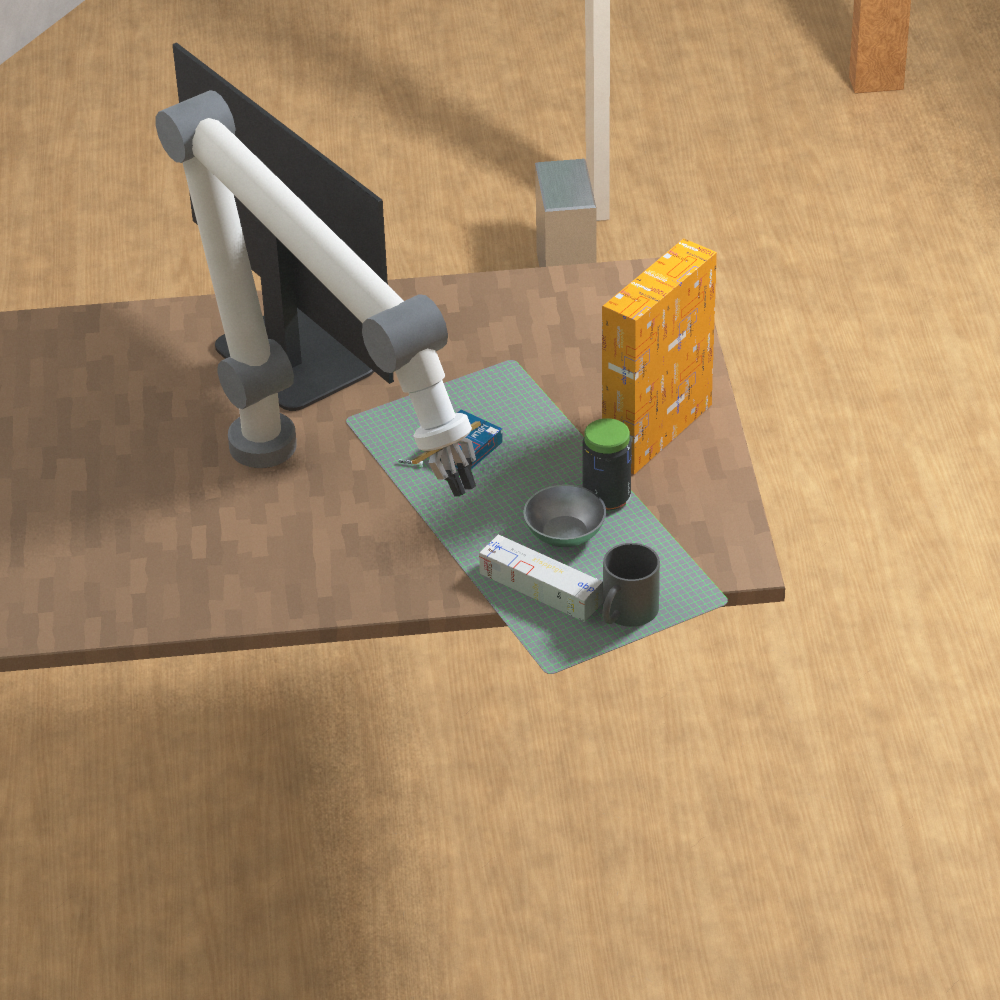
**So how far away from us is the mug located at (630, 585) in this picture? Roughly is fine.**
~386 centimetres

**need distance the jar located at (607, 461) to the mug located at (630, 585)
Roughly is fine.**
~24 centimetres

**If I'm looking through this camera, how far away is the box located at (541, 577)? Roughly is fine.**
~393 centimetres

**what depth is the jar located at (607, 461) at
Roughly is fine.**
~402 centimetres

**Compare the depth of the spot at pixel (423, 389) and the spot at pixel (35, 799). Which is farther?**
the spot at pixel (35, 799)

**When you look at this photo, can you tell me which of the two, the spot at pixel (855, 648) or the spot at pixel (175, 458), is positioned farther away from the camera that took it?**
the spot at pixel (855, 648)

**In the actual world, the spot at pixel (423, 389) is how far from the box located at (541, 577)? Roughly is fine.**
~39 centimetres

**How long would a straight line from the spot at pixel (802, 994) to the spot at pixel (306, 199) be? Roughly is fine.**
~146 centimetres

